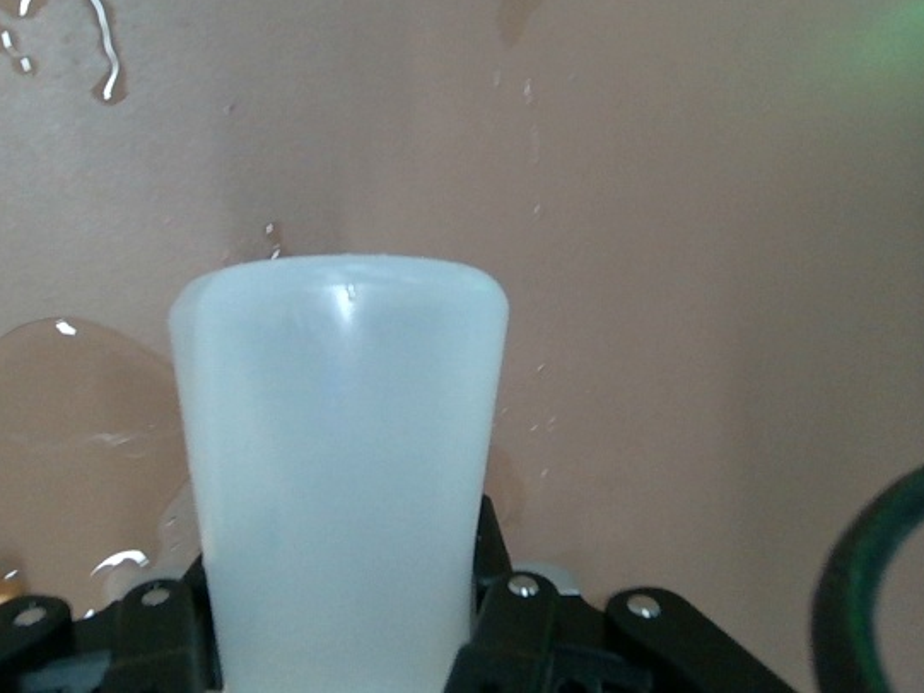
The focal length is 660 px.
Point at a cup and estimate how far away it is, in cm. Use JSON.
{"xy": [337, 376], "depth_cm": 10.3}
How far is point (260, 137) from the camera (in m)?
0.30
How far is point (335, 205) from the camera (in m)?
0.31
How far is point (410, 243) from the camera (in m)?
0.32
